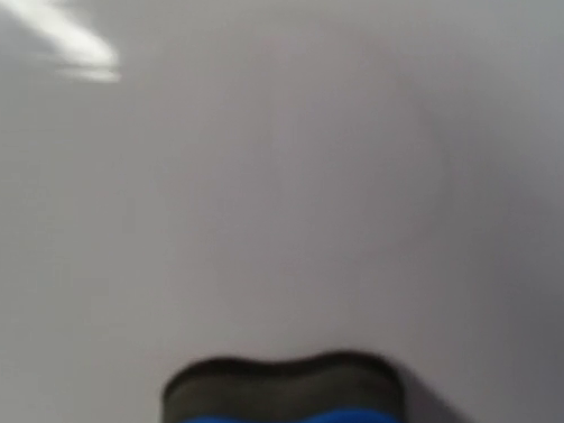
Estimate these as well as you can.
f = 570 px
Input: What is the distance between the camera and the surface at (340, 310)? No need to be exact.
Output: 4 in
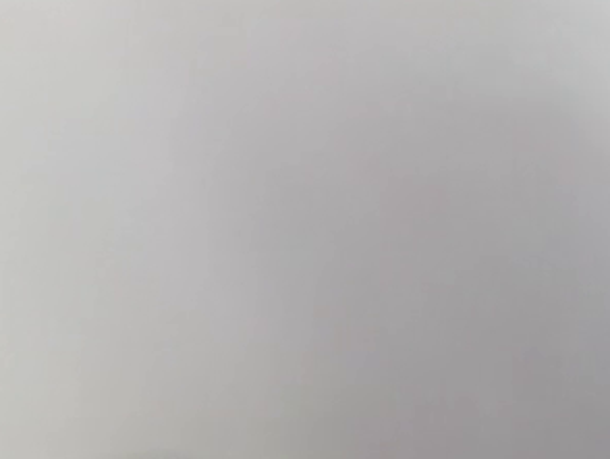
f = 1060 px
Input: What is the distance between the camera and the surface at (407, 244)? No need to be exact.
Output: 4 in
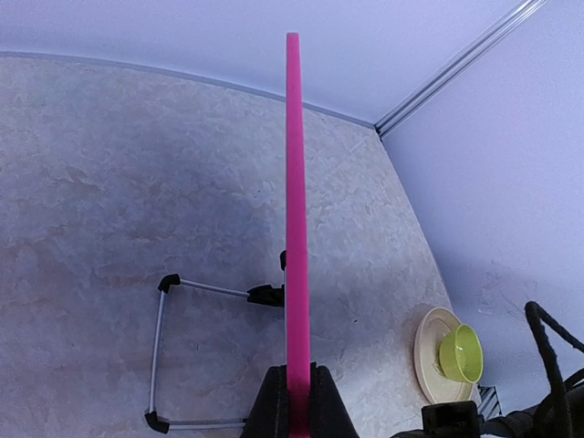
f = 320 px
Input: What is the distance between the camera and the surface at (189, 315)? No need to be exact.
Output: 12 in
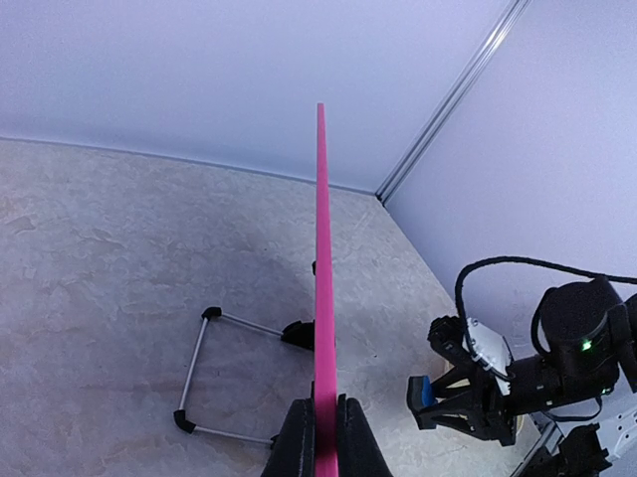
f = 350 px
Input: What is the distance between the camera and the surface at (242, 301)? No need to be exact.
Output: 17 in
